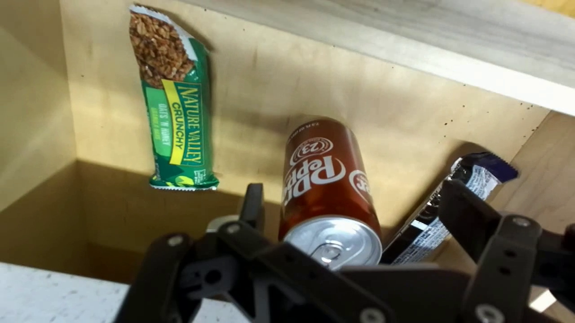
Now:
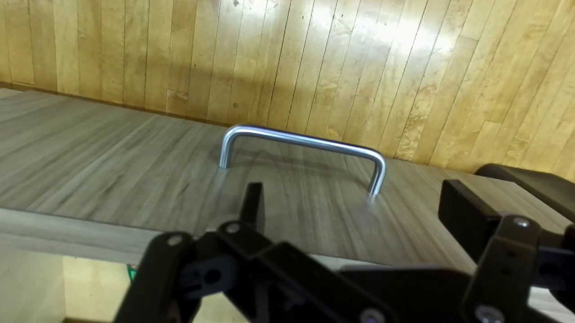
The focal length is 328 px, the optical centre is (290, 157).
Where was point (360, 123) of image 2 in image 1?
hidden
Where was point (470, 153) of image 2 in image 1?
hidden
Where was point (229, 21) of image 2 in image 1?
out of view
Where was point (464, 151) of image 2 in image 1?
hidden
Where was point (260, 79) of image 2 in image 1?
out of view
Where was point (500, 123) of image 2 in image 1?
hidden
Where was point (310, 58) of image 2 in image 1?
out of view
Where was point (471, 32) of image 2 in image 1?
out of view
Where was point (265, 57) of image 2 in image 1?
out of view
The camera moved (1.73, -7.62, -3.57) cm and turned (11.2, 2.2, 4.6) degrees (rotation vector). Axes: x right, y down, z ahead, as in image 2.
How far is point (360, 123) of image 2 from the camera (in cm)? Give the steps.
Same point in image 1: hidden, so can't triangulate
Estimated depth: about 97.7 cm
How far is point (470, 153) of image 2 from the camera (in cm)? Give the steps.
Same point in image 1: hidden, so can't triangulate
Estimated depth: about 103.5 cm
